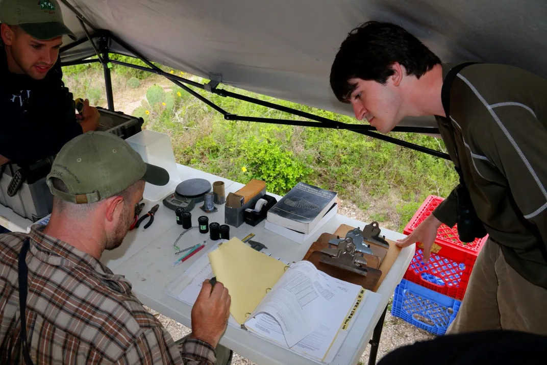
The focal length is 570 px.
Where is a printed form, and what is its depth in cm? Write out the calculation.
Pixel: (304, 308)
Edges: (250, 329), (358, 286)
Size in pixels = √((358 - 250)² + (329 - 286)²) = 116 px
Real size ≈ 31.0 cm
Distance from the camera = focal length × real size / size in pixels = 570 × 31.0 / 116 = 152.3 cm
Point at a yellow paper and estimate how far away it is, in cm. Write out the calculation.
Pixel: (244, 275)
Edges: (229, 240), (257, 305)
Size in pixels = √((257 - 229)² + (305 - 240)²) = 71 px
Real size ≈ 20.5 cm
Distance from the camera = focal length × real size / size in pixels = 570 × 20.5 / 71 = 164.6 cm
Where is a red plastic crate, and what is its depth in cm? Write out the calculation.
Pixel: (442, 257)
Edges: (425, 199), (455, 298)
Size in pixels = √((455 - 425)² + (298 - 199)²) = 103 px
Real size ≈ 39.4 cm
Distance from the camera = focal length × real size / size in pixels = 570 × 39.4 / 103 = 218.0 cm
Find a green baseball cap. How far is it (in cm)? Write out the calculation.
Pixel: (99, 168)
Edges: (48, 174), (164, 168)
Size in pixels = √((164 - 48)² + (174 - 168)²) = 116 px
Real size ≈ 28.4 cm
Distance from the camera = focal length × real size / size in pixels = 570 × 28.4 / 116 = 139.6 cm
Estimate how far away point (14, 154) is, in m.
1.827
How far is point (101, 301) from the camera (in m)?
1.271
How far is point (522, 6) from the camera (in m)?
1.285
